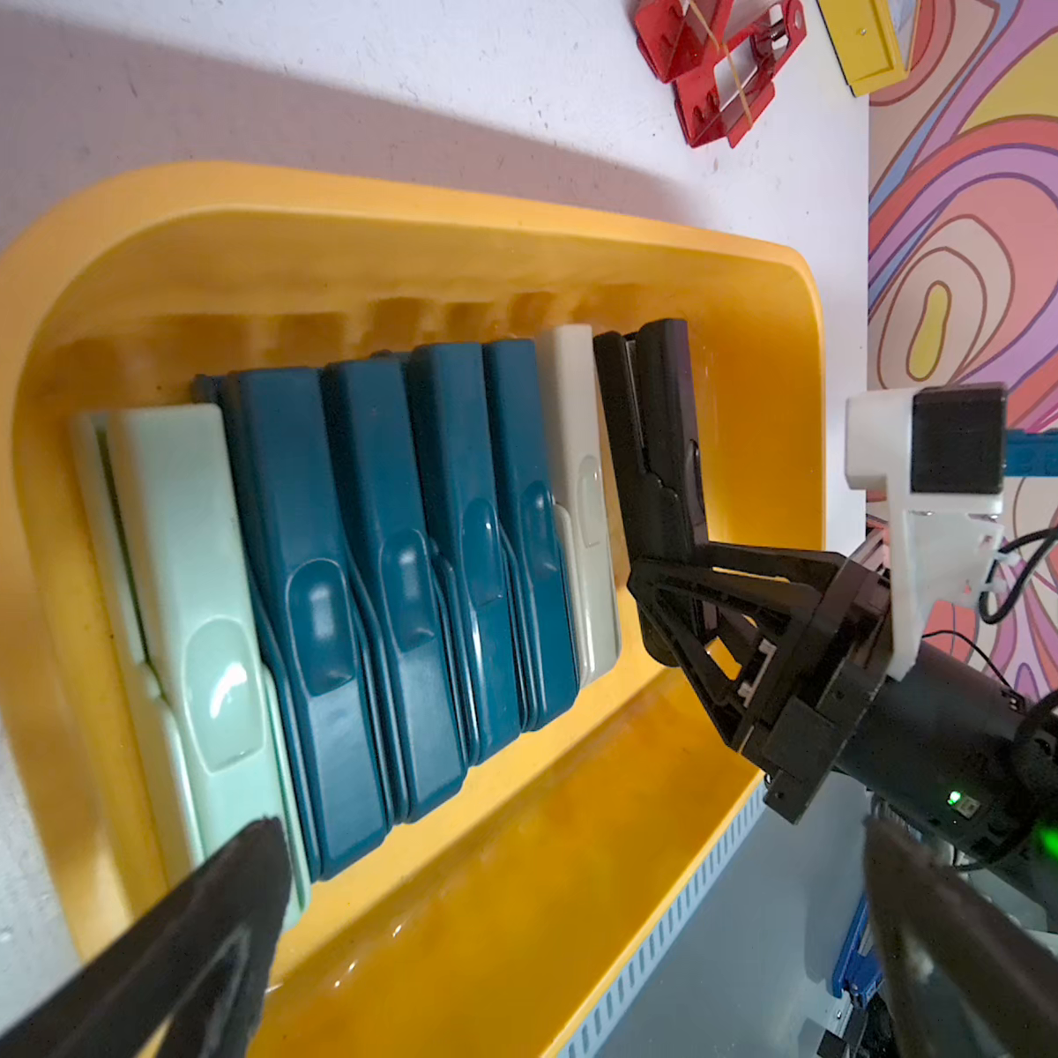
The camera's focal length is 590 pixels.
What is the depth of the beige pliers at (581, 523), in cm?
22.3
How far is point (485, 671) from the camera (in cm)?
20.5
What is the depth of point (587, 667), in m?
0.24
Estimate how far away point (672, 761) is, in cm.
30.7
